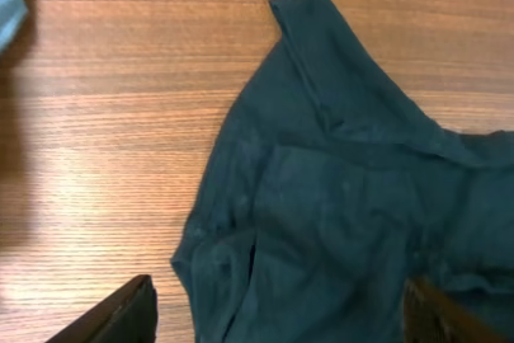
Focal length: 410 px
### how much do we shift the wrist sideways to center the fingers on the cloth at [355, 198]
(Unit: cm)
right 5.4cm

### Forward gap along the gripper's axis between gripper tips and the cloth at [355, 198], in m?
0.182m

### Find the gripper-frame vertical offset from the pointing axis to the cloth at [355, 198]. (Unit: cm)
down 9.2cm

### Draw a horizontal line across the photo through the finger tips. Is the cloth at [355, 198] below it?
no

